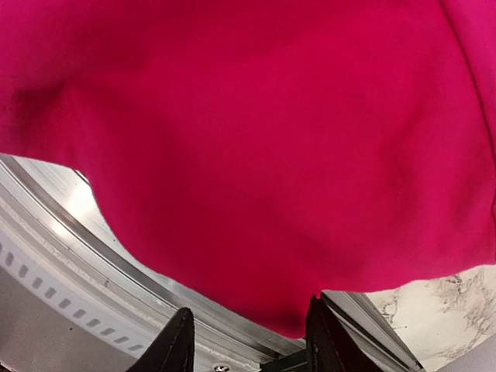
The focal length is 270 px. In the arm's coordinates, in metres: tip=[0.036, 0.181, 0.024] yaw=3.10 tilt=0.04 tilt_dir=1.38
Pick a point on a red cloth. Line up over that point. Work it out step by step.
Red cloth: at (290, 147)
Going straight down, the gripper lands at: (244, 291)
Offset right in the picture ≈ 0.014 m
Offset up in the picture ≈ 0.062 m
Picture right, in the arm's axes = (cos(yaw), sin(yaw)) = (cos(3.10), sin(3.10)) = (-0.999, 0.042)
Picture up, in the arm's axes = (-sin(yaw), cos(yaw)) = (-0.042, -0.999)
Move = offset right × picture right + offset up × picture up = 0.014 × (-0.999, 0.042) + 0.062 × (-0.042, -0.999) = (-0.017, -0.061) m
Goal = tip + move = (0.036, 0.181) + (-0.017, -0.061) = (0.019, 0.120) m
Distance to move = √((-0.017)² + (-0.061)²) = 0.063 m
Lined up before moving (within 0.02 m)? 0.063 ≥ 0.02, so no
